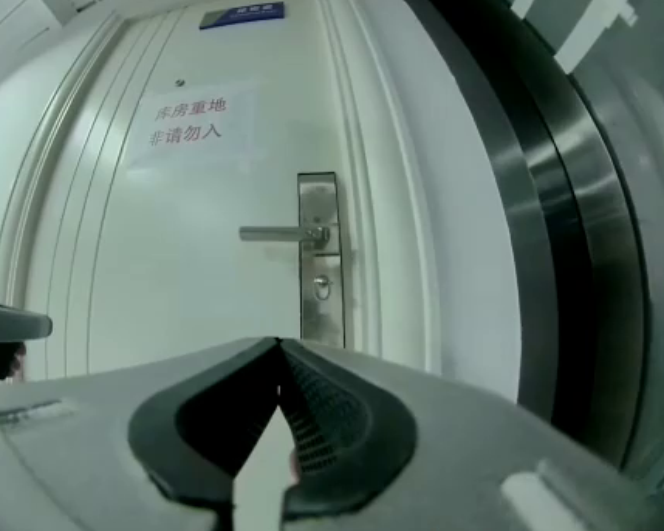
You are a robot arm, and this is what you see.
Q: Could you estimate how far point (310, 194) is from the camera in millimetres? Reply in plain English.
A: Roughly 393 mm from the viewpoint.
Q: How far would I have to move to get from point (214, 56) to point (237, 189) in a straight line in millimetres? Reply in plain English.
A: That's roughly 424 mm.
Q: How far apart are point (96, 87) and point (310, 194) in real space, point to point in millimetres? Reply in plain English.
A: ~788 mm
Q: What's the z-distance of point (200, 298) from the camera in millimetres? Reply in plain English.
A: 359 mm or so.
